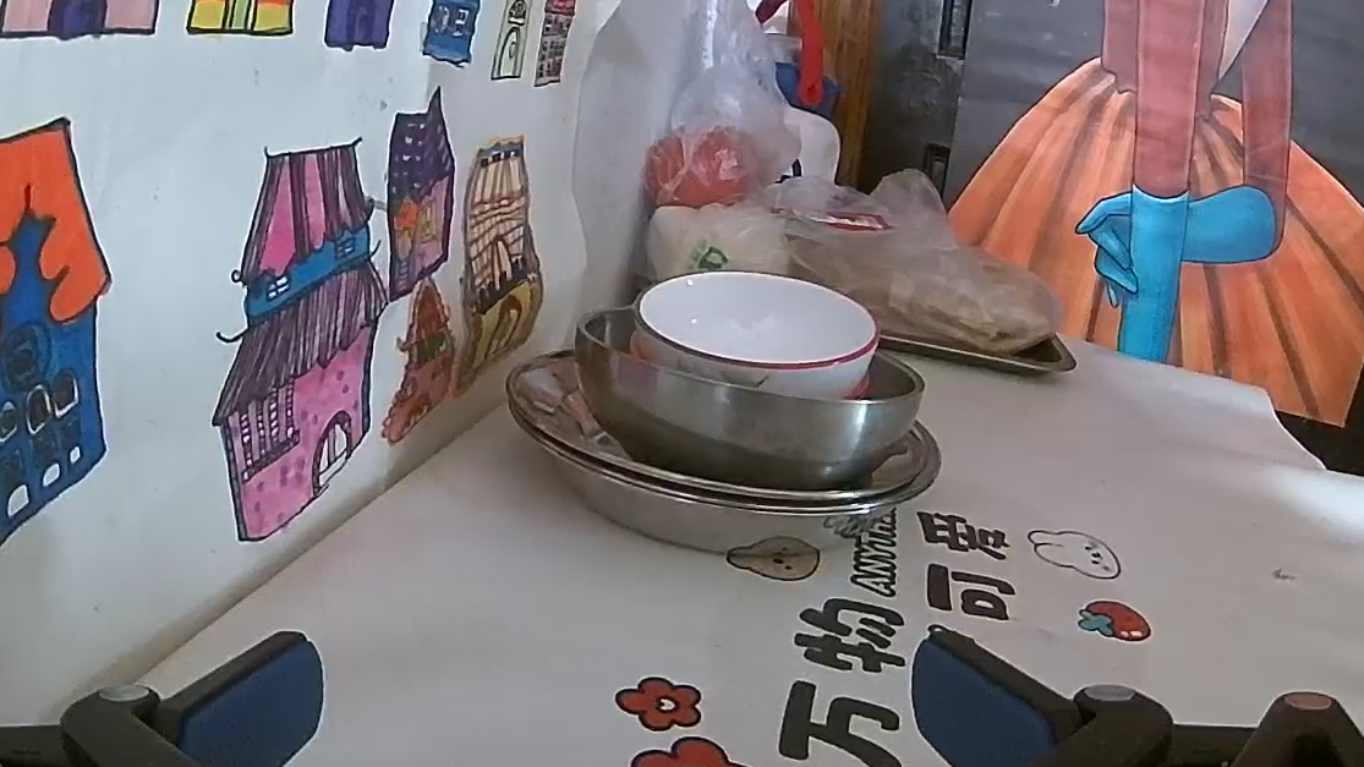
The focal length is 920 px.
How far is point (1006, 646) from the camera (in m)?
0.263
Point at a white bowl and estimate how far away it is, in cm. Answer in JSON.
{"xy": [787, 335], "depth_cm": 31.1}
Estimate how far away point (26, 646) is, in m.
0.162
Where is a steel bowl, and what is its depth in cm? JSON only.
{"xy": [670, 418], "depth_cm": 28.6}
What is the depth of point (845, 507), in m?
0.279
